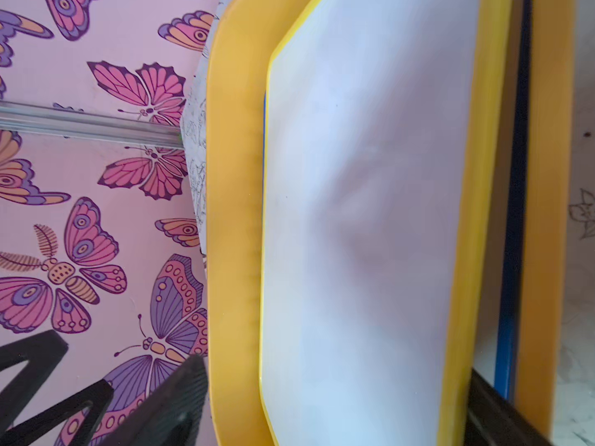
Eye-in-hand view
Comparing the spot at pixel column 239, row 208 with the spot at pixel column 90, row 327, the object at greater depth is the spot at pixel column 90, row 327.
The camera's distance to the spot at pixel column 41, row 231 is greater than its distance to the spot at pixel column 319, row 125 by 32.2 cm.
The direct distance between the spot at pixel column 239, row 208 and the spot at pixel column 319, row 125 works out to 12.6 cm.
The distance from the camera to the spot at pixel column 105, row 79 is 50.9 cm.
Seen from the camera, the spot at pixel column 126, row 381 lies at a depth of 47.0 cm.
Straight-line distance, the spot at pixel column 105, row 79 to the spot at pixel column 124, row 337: 41.0 cm.
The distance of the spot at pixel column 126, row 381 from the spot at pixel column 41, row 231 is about 26.1 cm.
